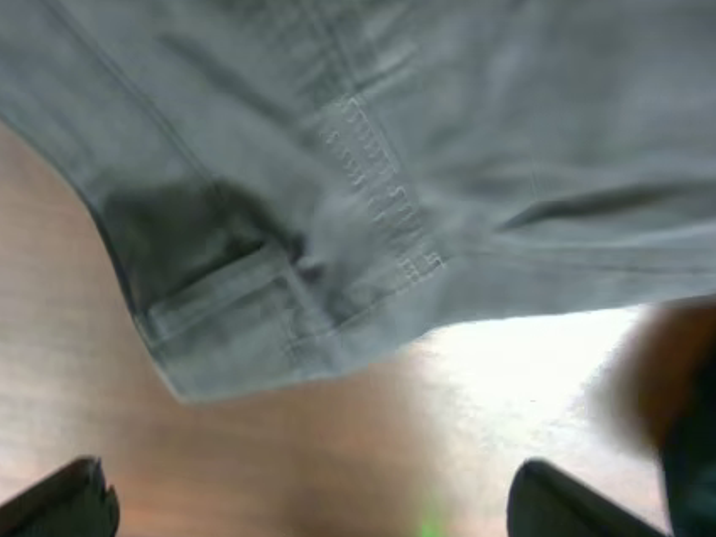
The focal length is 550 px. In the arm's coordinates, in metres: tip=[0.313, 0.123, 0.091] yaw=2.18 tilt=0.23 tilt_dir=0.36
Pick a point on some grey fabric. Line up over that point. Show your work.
Grey fabric: pixel (375, 162)
Going straight down, the gripper lands at: (328, 214)
Gap right in the image ≈ 0.014 m
Gap up in the image ≈ 0.017 m
Image right, in the arm's axes = (cos(yaw), sin(yaw)) = (cos(2.18), sin(2.18)) = (-0.572, 0.820)
Image up, in the arm's axes = (-sin(yaw), cos(yaw)) = (-0.820, -0.572)
Move = gap right × image right + gap up × image up = 0.014 × (-0.572, 0.820) + 0.017 × (-0.820, -0.572) = (-0.022, 0.002) m
New position = tip + move = (0.313, 0.123) + (-0.022, 0.002) = (0.291, 0.125) m
Distance to move = √((-0.022)² + 0.002²) = 0.022 m
Lined up before moving (within 0.02 m)? 0.022 ≥ 0.02, so no
